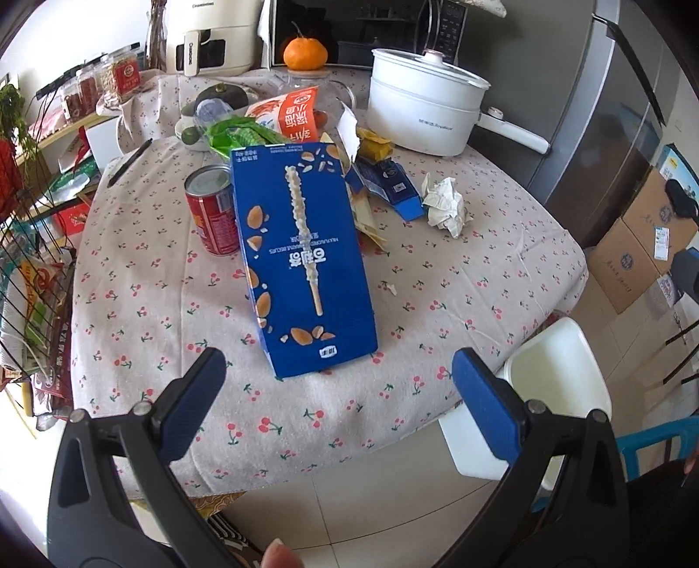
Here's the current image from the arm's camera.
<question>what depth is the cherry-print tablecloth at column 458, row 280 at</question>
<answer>about 0.273 m</answer>
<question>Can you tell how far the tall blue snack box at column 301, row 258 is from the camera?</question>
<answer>about 0.186 m</answer>
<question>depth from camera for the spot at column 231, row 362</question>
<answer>about 0.191 m</answer>
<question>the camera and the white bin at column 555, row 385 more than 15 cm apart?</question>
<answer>yes</answer>
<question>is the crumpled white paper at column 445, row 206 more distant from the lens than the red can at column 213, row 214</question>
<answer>yes</answer>
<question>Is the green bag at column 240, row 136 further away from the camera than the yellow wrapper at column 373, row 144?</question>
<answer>no</answer>
